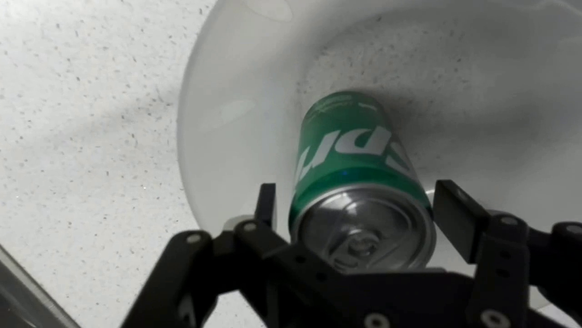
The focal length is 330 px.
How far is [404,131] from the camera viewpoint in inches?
8.59

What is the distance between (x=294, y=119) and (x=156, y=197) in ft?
0.417

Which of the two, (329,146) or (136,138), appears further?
(136,138)

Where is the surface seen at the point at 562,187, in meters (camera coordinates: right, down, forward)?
(0.182, 0.016, 0.226)

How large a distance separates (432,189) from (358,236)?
121 millimetres

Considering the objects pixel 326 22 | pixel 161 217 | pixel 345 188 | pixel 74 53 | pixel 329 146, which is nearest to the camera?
pixel 345 188

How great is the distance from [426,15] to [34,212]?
0.317 metres

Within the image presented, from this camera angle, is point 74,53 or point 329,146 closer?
point 329,146

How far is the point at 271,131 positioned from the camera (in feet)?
0.687

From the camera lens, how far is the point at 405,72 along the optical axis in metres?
0.201

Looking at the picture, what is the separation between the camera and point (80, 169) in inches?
9.75

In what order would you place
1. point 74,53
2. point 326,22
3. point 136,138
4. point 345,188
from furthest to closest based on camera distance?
point 136,138
point 74,53
point 326,22
point 345,188

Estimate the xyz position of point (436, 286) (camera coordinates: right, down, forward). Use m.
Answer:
(0.039, 0.034, 0.092)

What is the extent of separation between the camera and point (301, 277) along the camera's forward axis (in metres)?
0.087

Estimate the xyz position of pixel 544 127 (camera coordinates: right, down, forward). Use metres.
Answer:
(0.155, -0.023, 0.206)

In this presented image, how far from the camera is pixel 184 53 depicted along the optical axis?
205 millimetres

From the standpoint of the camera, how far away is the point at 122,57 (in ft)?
0.681

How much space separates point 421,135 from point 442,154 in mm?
20

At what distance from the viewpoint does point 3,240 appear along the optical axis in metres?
0.284

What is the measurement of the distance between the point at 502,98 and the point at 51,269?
38.0 centimetres

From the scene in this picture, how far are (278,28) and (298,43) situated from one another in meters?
0.014

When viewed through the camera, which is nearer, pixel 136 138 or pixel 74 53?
pixel 74 53

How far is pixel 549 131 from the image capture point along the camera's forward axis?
0.207m
